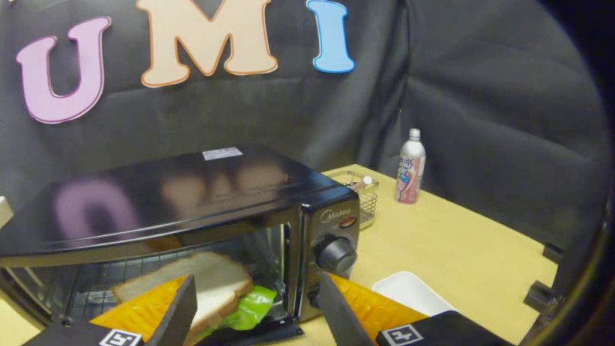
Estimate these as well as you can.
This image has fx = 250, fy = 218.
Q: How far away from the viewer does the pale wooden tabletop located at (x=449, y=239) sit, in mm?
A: 400 millimetres.
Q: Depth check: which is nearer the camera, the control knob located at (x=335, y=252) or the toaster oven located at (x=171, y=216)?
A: The toaster oven.
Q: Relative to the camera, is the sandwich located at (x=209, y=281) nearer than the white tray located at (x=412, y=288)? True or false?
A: True.
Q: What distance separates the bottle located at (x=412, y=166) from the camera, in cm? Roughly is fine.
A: 52 centimetres.
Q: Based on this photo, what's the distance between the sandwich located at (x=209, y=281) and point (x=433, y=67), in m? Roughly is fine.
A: 1.06 metres.
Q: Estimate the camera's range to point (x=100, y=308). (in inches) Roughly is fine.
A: 6 inches.
